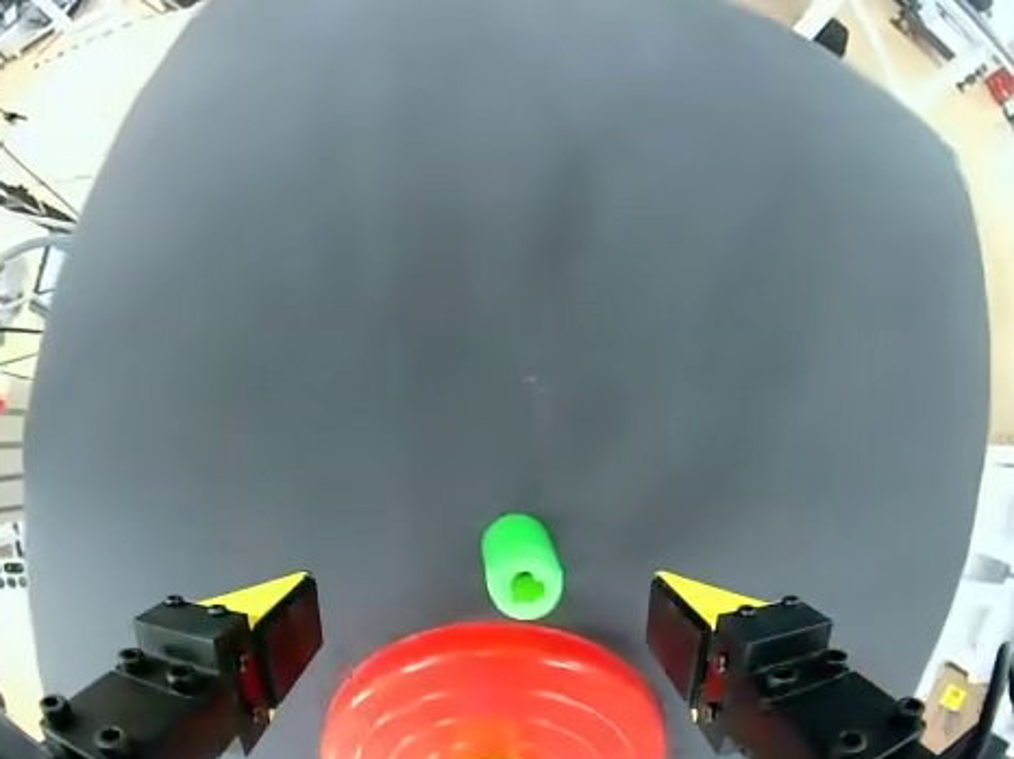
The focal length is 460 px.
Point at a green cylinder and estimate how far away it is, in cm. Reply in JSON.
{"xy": [523, 575], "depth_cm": 14.3}
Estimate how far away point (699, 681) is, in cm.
7.5
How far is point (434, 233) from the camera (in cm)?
19.1
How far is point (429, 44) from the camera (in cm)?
19.4
